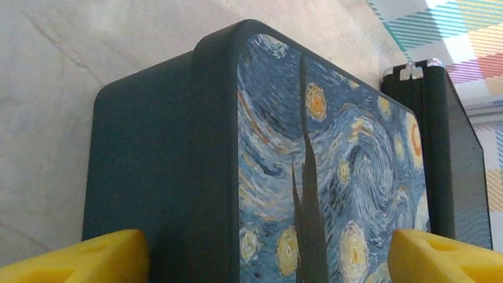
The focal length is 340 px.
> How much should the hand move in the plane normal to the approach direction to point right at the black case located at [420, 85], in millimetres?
Right: 164 millimetres / down: 50 millimetres
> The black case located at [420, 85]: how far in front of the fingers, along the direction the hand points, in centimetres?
About 26.7 centimetres
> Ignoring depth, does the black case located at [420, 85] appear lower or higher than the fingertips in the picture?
Higher
